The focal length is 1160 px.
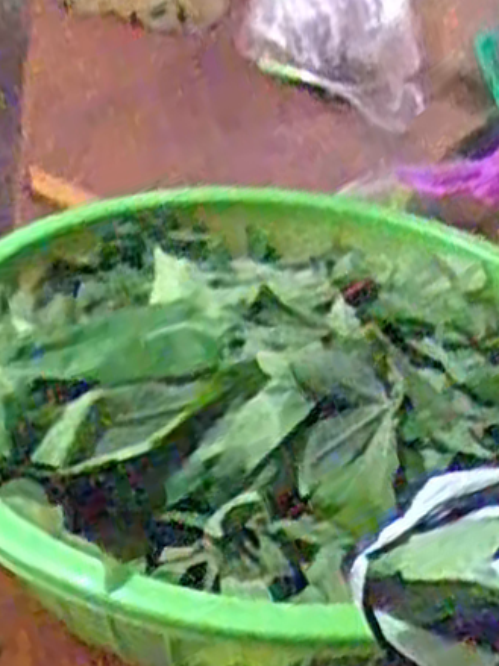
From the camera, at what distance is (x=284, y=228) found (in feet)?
2.83

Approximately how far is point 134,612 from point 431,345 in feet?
1.17

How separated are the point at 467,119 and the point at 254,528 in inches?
38.79

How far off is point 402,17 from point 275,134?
0.20m

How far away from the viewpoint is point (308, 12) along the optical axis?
4.625 ft

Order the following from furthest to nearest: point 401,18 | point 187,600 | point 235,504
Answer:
1. point 401,18
2. point 235,504
3. point 187,600

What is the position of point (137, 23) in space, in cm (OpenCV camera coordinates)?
(-13.5, -37.4, 146.2)

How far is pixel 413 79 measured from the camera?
57.16 inches

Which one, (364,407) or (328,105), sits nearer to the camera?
(364,407)

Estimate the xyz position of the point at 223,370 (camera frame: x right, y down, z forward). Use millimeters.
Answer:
(-14, 21, 626)

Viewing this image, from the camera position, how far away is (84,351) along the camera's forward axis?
61.4 cm

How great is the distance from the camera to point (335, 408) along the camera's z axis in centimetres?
61.1

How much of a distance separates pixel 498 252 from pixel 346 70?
66.4 centimetres

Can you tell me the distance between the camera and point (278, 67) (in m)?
1.42

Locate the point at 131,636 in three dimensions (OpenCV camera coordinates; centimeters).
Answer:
(-5.4, 13.7, 52.1)

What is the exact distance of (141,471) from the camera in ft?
2.00

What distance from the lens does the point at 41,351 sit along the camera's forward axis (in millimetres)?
622

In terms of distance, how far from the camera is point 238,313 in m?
0.67

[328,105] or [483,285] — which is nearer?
[483,285]

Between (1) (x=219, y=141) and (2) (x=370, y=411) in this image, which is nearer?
(2) (x=370, y=411)

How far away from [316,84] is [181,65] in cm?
16.2

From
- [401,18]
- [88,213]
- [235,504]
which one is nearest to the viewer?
[235,504]

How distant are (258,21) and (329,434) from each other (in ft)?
2.98
